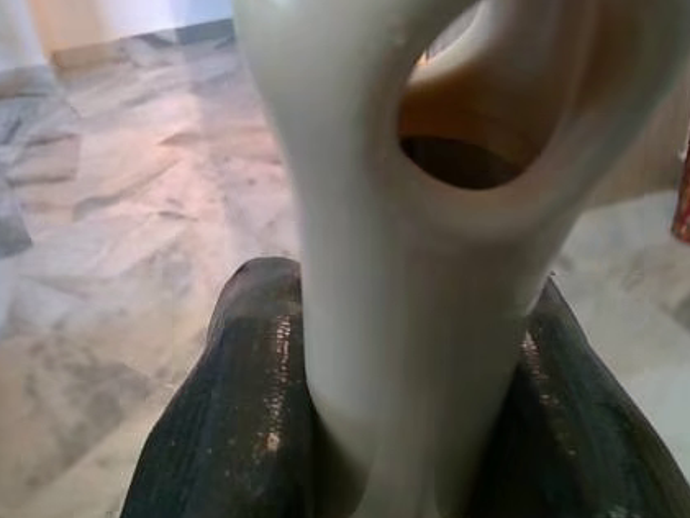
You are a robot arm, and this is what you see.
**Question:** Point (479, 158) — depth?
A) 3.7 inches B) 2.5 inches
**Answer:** B)

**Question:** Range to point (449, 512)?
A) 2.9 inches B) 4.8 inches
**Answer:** A)

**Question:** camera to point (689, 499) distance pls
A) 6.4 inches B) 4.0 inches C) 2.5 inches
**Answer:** C)

